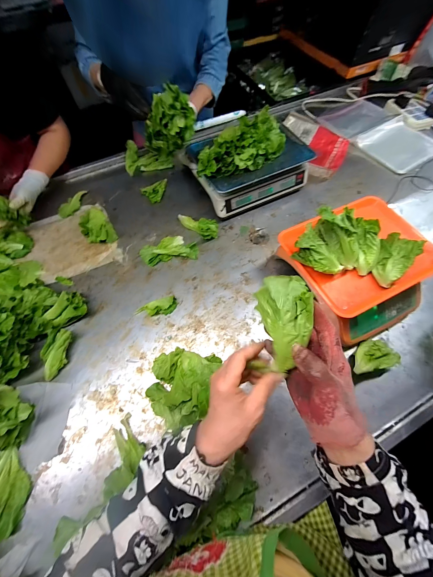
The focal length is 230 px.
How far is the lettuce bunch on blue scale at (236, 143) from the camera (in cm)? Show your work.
Edges: (198, 175), (279, 124)
Physical size: about 25.8 cm
Size in pixels = sqrt((279 - 198)^2 + (175 - 124)^2) = 96 px
Distance from the camera = focal length * physical size / size in pixels = 230 * 25.8 / 96 = 61.8 cm
